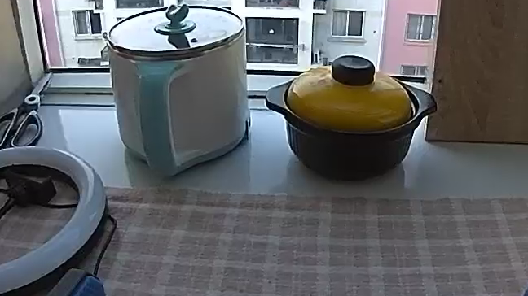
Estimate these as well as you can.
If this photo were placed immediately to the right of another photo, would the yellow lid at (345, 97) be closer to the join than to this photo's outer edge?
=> no
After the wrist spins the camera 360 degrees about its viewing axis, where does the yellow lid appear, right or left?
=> right
